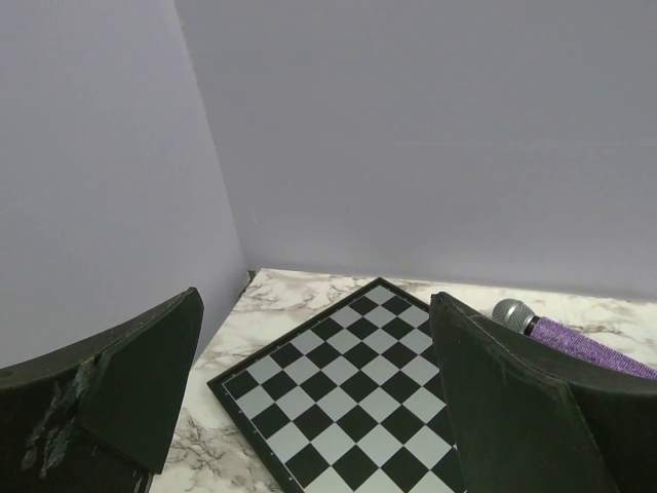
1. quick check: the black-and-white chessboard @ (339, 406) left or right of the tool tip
right
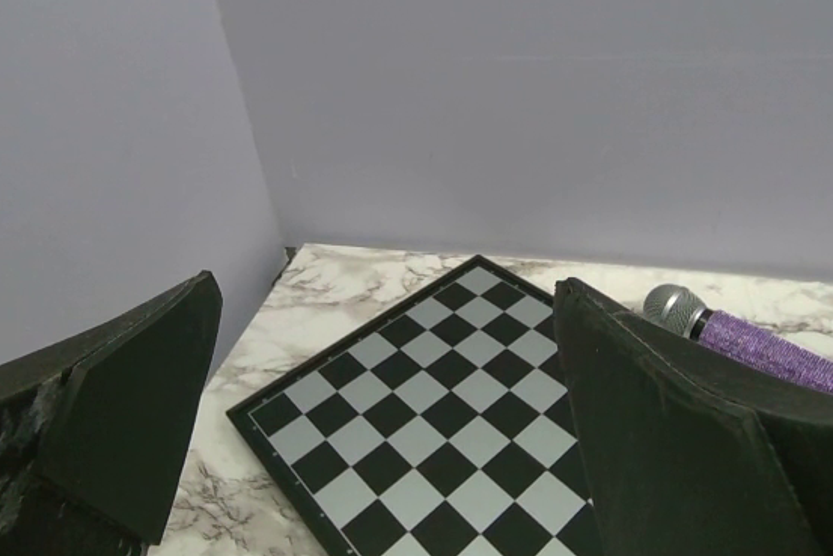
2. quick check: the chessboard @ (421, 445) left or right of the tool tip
right
